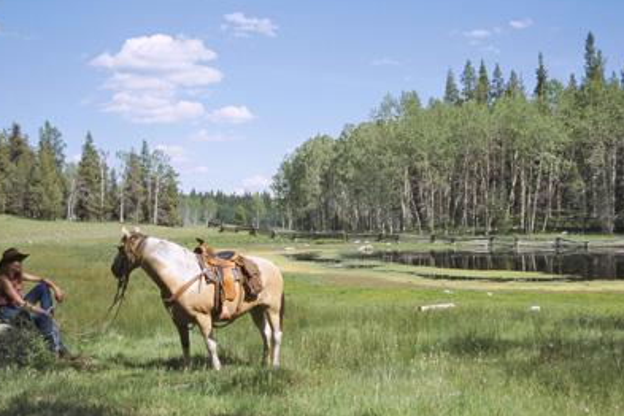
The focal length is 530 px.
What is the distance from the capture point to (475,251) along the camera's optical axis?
172ft

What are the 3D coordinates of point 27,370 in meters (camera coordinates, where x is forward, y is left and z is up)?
(8.52, 4.50, -2.58)

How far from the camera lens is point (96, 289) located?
19884 mm

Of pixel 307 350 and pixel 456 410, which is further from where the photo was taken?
pixel 307 350

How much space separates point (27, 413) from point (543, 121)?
73.9 metres

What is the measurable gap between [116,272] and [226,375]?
258 centimetres

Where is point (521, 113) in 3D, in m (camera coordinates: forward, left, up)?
(71.70, -29.00, 13.04)

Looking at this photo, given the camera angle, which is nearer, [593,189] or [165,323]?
[165,323]

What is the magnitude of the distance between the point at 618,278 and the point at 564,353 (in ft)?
78.2

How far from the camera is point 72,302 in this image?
54.1 feet

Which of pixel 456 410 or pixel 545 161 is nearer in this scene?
pixel 456 410

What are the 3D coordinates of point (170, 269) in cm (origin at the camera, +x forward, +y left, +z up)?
(879, 233, -101)

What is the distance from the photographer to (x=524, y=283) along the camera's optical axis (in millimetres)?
27685

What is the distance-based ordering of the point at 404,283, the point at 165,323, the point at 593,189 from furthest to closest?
the point at 593,189 > the point at 404,283 > the point at 165,323

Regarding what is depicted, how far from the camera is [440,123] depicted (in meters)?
74.7

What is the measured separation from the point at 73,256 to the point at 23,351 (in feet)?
105

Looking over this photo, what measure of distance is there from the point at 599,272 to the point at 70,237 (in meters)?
59.1

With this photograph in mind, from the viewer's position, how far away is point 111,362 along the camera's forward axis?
9.73 meters

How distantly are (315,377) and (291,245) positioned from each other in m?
56.7

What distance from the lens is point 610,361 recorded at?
8900mm

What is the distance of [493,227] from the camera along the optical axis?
75.9 meters

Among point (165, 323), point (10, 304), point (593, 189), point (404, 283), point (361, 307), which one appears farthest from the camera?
point (593, 189)

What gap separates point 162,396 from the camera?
7.24m
